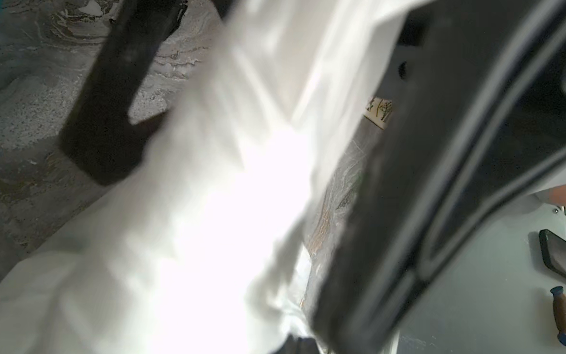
spatial distance the surface at (60,62) to the surface at (8,243): 164 mm
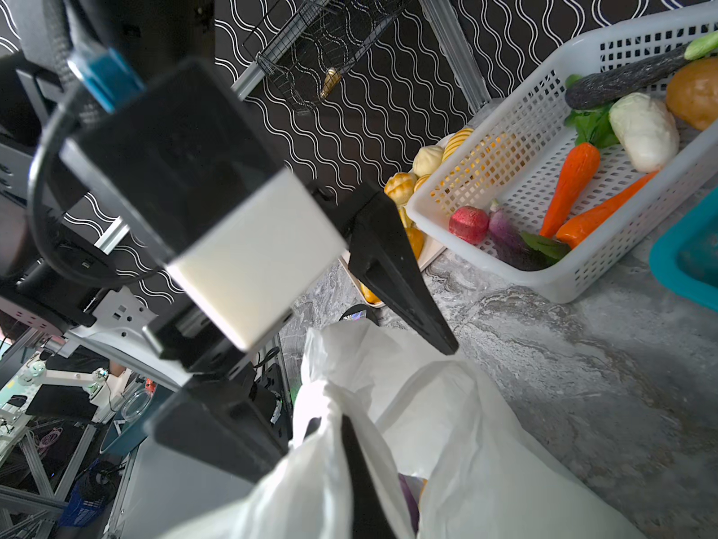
spatial distance the surface at (402,200) to the surface at (654,490): 523 mm
